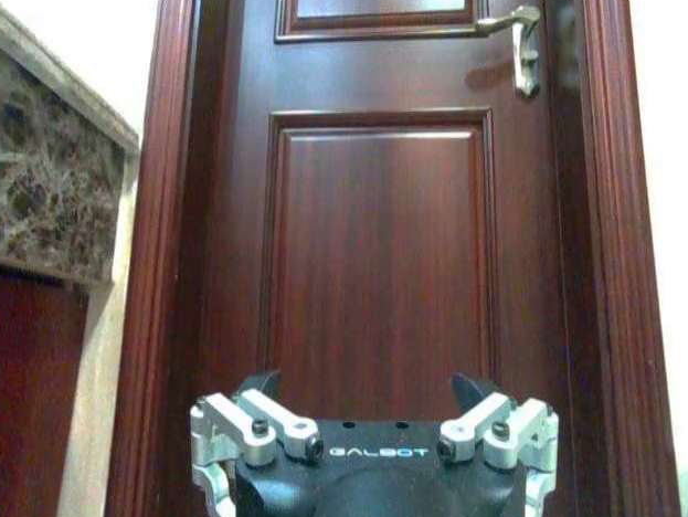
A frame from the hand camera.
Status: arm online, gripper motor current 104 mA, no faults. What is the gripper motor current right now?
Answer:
The gripper motor current is 104 mA.
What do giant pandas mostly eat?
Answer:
Giant pandas mostly eat bamboo.
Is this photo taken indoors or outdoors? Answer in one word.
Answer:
Indoors
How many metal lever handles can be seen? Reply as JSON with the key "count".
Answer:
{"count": 1}
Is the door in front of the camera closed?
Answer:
Yes, the door is closed.
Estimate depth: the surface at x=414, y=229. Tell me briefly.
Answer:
The z-distance from the camera to the surface at x=414, y=229 is 27.2 inches.
